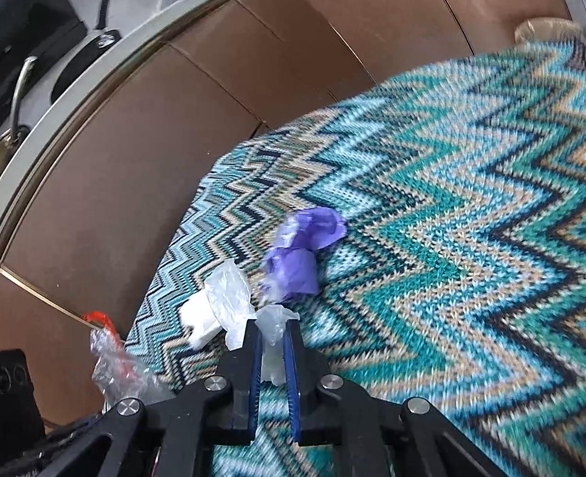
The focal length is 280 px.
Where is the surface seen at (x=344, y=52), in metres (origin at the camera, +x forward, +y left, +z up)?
(0.883, -0.206, 0.699)

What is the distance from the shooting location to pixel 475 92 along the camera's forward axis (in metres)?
0.159

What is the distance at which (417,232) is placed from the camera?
0.145 meters

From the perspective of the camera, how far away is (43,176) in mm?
334

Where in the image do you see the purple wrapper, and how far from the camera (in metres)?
(303, 254), 0.160 metres

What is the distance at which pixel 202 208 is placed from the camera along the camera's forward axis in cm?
40.4

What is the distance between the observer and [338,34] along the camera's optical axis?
2.834 feet

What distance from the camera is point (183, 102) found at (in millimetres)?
509

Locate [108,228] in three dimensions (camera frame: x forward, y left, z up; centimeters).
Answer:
(42.3, 32.5, 2.3)

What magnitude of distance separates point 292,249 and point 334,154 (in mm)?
122

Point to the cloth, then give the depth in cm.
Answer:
(482, 259), 11.2 cm

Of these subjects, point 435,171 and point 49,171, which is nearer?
point 435,171

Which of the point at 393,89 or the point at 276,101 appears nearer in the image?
the point at 393,89

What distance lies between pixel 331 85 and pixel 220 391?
0.940 meters

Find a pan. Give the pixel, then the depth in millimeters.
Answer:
[83, 57], 498 millimeters

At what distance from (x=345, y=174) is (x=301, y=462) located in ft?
0.645

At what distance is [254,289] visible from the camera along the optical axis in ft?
0.695

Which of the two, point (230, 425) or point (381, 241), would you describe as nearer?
point (230, 425)

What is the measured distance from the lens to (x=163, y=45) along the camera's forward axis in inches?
18.22

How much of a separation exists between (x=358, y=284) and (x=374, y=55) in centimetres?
107.4

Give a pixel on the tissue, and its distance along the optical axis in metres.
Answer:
[197, 323], 0.211 metres
